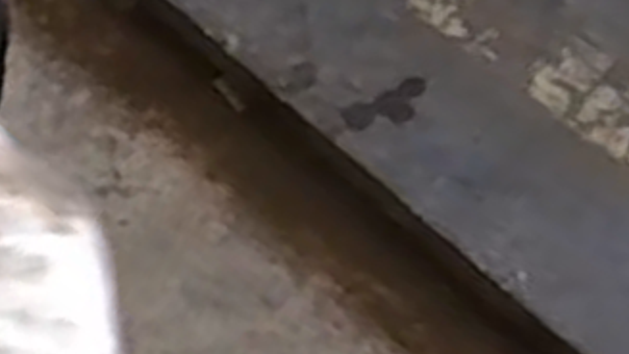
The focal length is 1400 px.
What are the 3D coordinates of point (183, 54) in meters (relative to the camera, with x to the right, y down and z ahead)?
(-0.065, -0.061, 0.698)

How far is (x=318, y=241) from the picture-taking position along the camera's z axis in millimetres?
657

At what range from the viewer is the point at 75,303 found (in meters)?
0.333

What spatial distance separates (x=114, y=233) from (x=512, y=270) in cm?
18.3

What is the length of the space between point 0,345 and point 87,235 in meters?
0.040

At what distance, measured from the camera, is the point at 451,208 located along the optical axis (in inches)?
24.91

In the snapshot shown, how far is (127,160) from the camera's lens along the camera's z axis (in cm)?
67.1

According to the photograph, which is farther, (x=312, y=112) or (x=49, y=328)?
(x=312, y=112)

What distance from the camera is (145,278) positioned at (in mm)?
646

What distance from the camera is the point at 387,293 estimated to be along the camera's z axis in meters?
0.646

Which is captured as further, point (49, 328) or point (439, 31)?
point (439, 31)

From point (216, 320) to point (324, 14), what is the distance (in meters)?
0.154

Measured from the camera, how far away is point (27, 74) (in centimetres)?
68.7

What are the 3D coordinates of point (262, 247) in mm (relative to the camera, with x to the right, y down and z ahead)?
(-24, 33, 657)

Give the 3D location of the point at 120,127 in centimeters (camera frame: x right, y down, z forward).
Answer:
(-9.5, -2.4, 68.1)

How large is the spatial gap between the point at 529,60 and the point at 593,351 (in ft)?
0.452

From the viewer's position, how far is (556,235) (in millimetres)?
630

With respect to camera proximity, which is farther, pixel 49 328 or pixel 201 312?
pixel 201 312

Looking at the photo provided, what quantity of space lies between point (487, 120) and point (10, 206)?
0.362 metres

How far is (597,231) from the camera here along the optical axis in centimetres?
63.1
